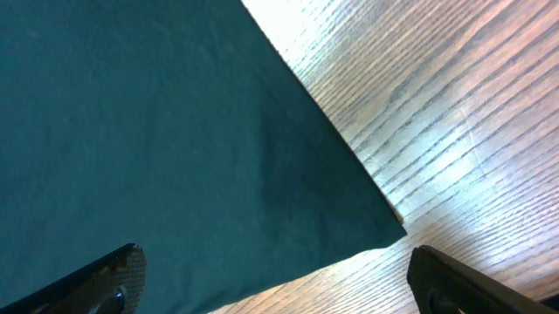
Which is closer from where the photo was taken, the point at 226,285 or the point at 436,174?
the point at 436,174

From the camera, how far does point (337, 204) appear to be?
0.685 feet

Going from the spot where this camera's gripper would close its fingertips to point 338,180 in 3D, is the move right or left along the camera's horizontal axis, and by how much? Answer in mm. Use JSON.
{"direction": "right", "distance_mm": 44}

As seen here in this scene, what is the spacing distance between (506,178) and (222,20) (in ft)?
0.677

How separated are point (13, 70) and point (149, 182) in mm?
130

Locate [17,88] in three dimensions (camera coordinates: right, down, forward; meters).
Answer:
(-0.200, -0.052, 0.217)

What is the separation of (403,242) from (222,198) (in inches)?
5.61

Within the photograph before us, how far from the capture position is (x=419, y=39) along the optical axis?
6.29 inches

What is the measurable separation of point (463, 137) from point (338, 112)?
7.9 cm

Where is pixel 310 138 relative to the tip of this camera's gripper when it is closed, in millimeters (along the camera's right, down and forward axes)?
(23, -47, 98)

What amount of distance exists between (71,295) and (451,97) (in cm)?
19.5

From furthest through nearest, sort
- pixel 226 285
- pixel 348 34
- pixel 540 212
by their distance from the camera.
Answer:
pixel 226 285, pixel 540 212, pixel 348 34

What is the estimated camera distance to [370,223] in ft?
0.690

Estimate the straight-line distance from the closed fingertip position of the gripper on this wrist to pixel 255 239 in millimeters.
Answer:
144

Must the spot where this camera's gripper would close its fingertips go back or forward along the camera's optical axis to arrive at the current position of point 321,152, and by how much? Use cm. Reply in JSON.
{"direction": "forward", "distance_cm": 10.1}

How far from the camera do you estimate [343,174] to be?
199 mm

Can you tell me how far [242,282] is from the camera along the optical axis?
0.255 m

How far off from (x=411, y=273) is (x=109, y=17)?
0.728 feet

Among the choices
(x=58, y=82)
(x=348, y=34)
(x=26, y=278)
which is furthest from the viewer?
(x=26, y=278)

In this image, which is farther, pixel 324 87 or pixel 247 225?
pixel 247 225

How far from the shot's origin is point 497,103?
0.543 feet

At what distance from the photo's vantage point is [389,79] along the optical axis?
0.559 feet

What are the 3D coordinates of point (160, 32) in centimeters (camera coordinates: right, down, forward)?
(-7.6, -8.0, 18.2)

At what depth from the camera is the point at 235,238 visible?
23.7cm

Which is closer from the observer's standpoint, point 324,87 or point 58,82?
point 324,87

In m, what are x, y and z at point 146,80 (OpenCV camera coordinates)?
(-0.091, -0.052, 0.196)

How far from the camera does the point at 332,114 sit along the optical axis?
184 millimetres
